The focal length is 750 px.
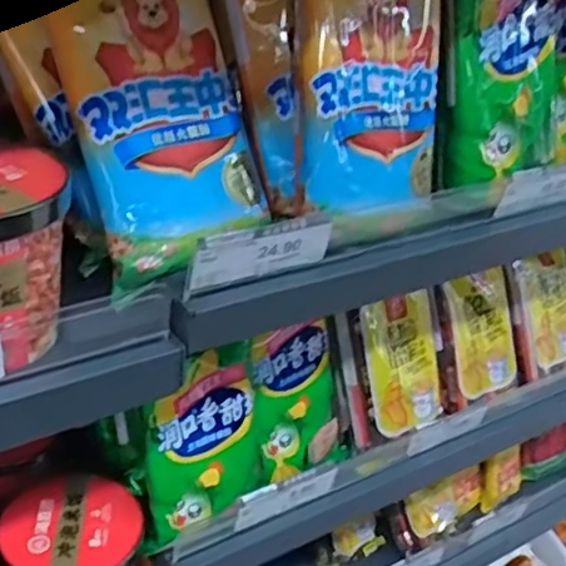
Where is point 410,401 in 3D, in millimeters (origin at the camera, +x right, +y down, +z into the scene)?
(121, 113, 714)

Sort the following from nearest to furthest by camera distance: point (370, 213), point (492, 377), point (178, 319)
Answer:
point (178, 319), point (370, 213), point (492, 377)

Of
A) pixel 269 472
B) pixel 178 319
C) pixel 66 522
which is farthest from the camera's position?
pixel 269 472

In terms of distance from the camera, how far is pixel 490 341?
2.559 feet

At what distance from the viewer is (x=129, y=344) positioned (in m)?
0.47

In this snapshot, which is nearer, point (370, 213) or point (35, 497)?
point (370, 213)

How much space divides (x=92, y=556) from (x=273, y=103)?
361 mm

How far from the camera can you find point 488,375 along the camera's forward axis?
77.7cm

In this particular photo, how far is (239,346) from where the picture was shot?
0.60 m

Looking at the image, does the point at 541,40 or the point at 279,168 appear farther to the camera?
the point at 541,40

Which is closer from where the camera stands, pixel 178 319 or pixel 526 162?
pixel 178 319

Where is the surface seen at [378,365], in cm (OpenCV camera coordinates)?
(8.9, 7.6, 69.6)

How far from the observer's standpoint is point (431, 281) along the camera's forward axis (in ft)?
2.40

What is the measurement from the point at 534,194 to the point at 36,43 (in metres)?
0.39

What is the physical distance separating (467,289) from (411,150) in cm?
27.7

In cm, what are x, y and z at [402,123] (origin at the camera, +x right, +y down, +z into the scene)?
(8.2, -10.9, 52.1)

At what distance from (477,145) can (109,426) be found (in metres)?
0.38

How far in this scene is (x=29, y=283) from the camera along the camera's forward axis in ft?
1.31

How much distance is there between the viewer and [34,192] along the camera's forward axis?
393mm

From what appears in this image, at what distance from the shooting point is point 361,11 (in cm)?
48.4

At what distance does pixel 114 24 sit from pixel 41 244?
14.9 centimetres

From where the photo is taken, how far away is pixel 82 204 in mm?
496

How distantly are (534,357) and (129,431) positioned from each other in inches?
18.23
